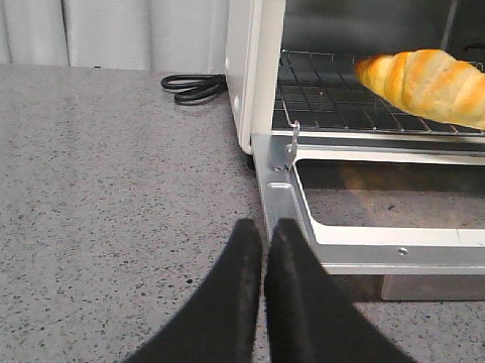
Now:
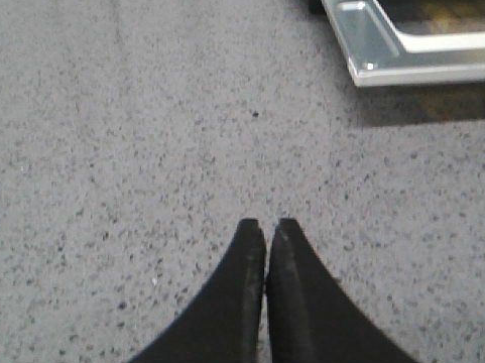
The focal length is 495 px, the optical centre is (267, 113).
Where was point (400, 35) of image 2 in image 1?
[314, 224]
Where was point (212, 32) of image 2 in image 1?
[160, 180]
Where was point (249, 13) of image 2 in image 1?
[195, 160]
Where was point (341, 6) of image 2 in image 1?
[270, 185]
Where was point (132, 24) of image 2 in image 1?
[89, 163]
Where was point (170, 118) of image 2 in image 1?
[114, 278]
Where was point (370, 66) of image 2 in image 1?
hidden
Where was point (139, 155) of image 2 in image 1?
[83, 319]
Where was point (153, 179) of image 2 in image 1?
[94, 347]
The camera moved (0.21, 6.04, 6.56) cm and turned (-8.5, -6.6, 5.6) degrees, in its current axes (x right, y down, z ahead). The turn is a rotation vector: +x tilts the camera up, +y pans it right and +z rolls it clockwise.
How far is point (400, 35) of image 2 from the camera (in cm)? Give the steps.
Match in image 1: (314, 224)
Lens distortion: small
With the camera's turn undone = (314, 224) rotated by (8.5, 6.6, -5.6) degrees = (378, 142)
Disparity in y = 142 - 35 = 107 px
Pixels from centre = 142 - 113 = 29 px
Depth = (focal length * move down - pixels from centre * move ahead) / disparity = (495 * 6.04 - 29 * 6.56) / 107 = (2989.8 - 190.24) / 107 = 2799.56 / 107 = 26.2 cm
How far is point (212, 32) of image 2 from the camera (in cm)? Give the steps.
Match in image 1: (160, 180)
Lens distortion: small
With the camera's turn undone = (160, 180) rotated by (8.5, 6.6, -5.6) degrees = (223, 113)
Disparity in y = 113 - 32 = 81 px
Pixels from centre = 113 - 113 = 0 px
Depth = (focal length * move down - pixels from centre * move ahead) / disparity = (495 * 6.04 - 0 * 6.56) / 81 = (2989.8 - 0) / 81 = 2989.8 / 81 = 36.9 cm
